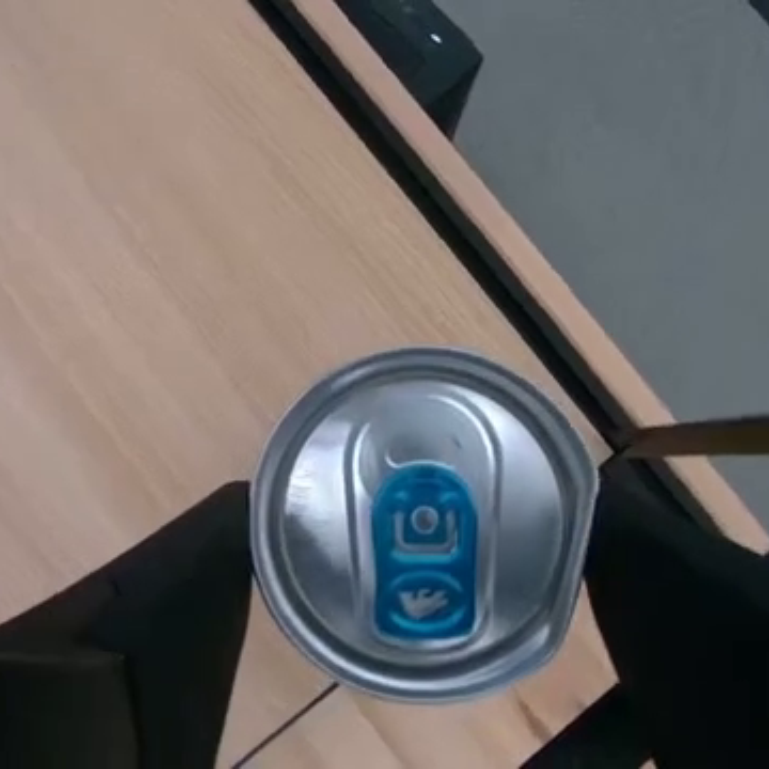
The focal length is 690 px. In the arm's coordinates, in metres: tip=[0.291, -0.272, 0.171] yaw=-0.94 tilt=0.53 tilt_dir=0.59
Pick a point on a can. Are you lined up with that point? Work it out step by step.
Can: pixel (424, 483)
Where the gripper would land: (425, 504)
Gap right in the image ≈ -0.001 m
Gap up in the image ≈ 0.002 m
Image right, in the arm's axes = (cos(yaw), sin(yaw)) = (cos(-0.94), sin(-0.94)) = (0.590, -0.808)
Image up, in the arm's axes = (-sin(yaw), cos(yaw)) = (0.808, 0.590)
Move = gap right × image right + gap up × image up = -0.001 × (0.590, -0.808) + 0.002 × (0.808, 0.590) = (0.001, 0.002) m
Goal = tip + move = (0.291, -0.272) + (0.001, 0.002) = (0.292, -0.270) m
Length of the move = √(0.001² + 0.002²) = 0.002 m
Lined up (within 0.02 m)? 0.002 < 0.02, so yes
